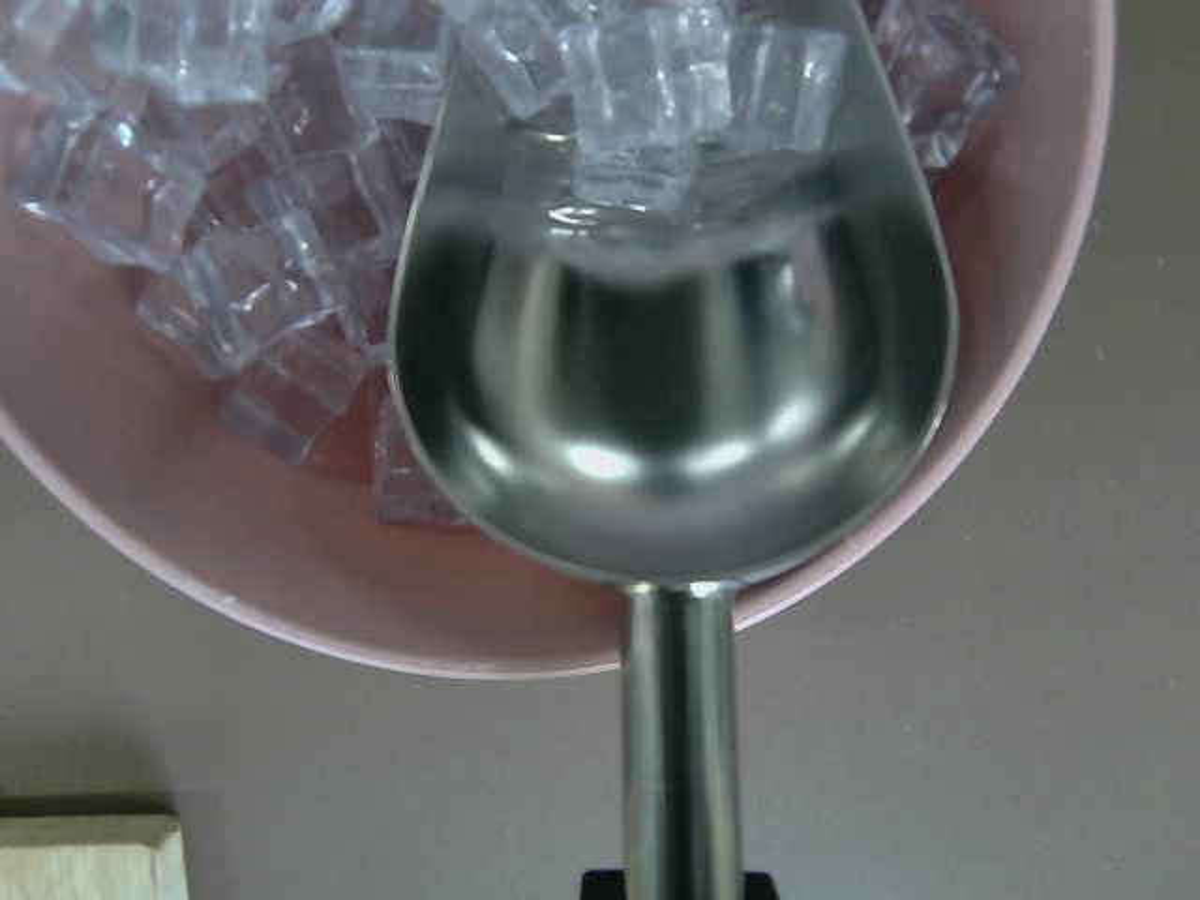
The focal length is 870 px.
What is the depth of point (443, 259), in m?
0.172
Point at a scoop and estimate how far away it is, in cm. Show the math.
Location: (668, 435)
Edge pixels: (463, 508), (938, 419)
Size in the image = √((938 − 463)² + (508 − 419)²) = 483 px
Real size ≈ 9.0 cm
Distance = focal length × real size / size in the image = 870 × 9.0 / 483 = 16.2 cm
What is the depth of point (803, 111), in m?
0.181
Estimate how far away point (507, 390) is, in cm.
16.5
